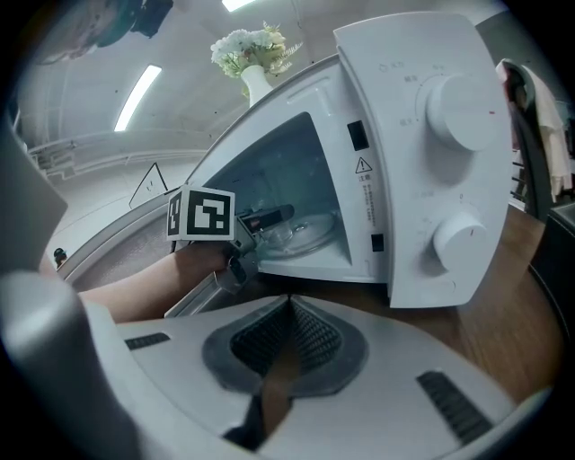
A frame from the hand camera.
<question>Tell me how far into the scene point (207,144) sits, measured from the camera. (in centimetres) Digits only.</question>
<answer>356.1</answer>
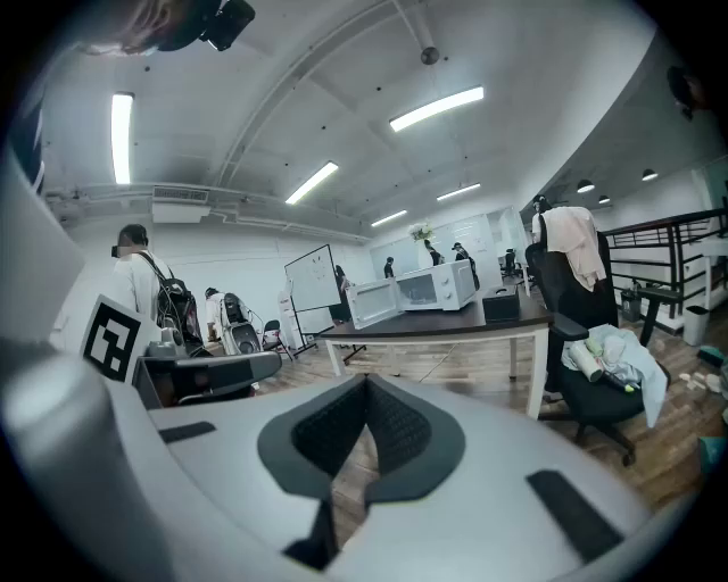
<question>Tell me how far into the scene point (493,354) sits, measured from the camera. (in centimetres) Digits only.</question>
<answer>154.1</answer>
